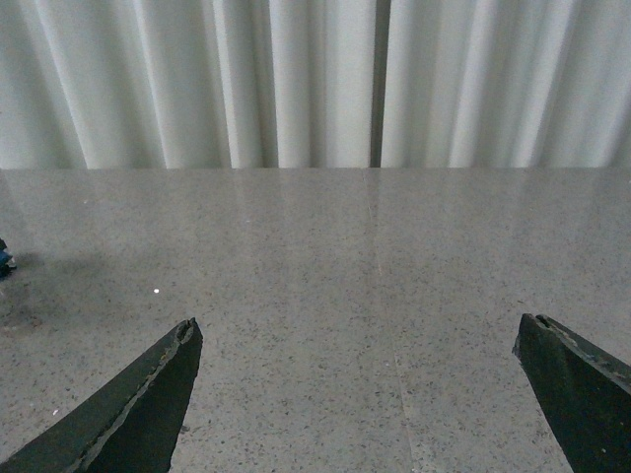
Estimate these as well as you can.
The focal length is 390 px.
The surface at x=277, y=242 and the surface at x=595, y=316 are 0.32m apart.
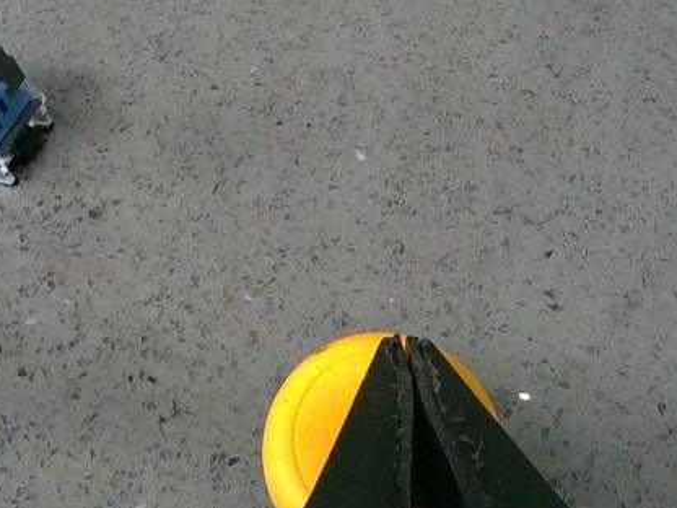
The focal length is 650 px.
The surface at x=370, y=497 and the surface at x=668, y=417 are 0.14m apart.
